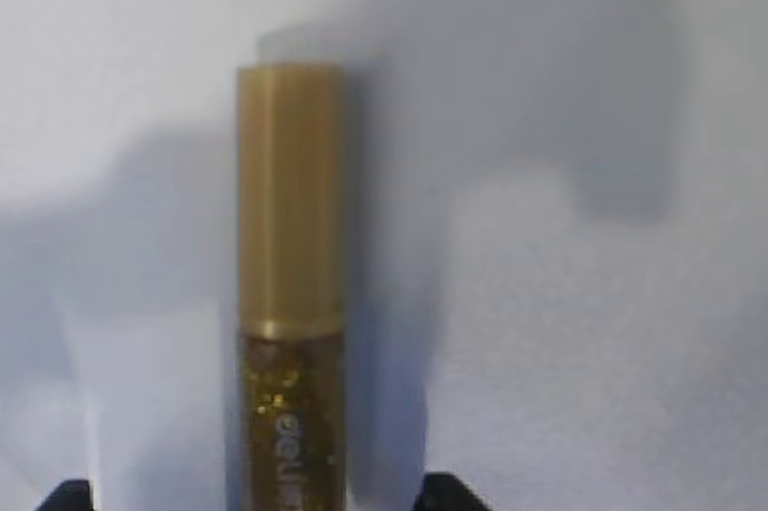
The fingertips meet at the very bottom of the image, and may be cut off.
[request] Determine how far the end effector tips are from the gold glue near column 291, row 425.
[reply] 0.6 in
